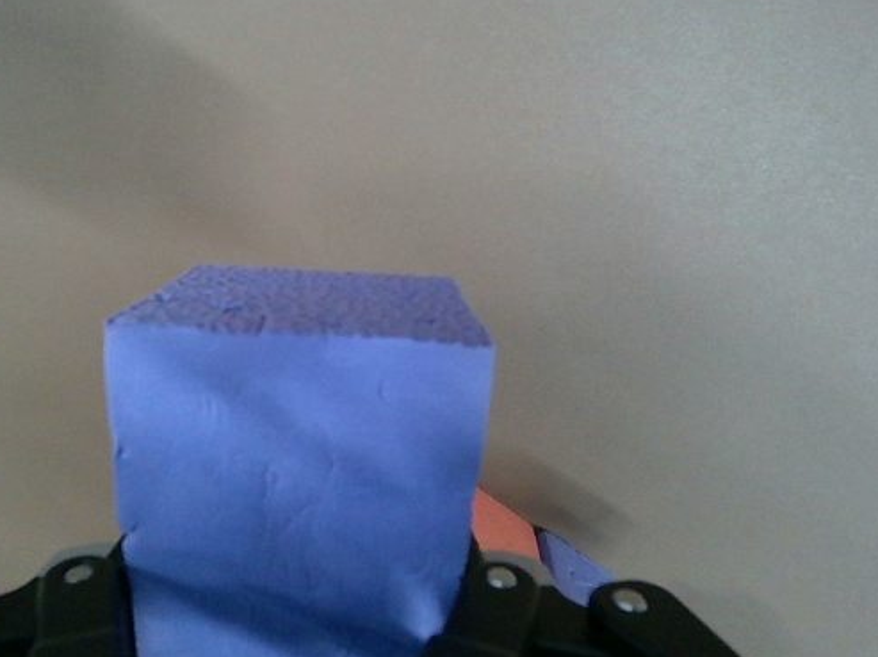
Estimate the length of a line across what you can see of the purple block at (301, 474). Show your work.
Real size: about 5.6 cm
Opposite edges: (116, 467), (474, 482)
Size in the image = sqrt((474 - 116)^2 + (482 - 467)^2) = 358 px
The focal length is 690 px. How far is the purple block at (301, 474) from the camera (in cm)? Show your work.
Depth = focal length * real size / size in the image = 690 * 5.6 / 358 = 10.8 cm
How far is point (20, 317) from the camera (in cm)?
34.5
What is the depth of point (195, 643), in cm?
11.5
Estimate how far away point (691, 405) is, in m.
0.346
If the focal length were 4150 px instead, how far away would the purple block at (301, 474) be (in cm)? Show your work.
Depth = focal length * real size / size in the image = 4150 * 5.6 / 358 = 64.9 cm
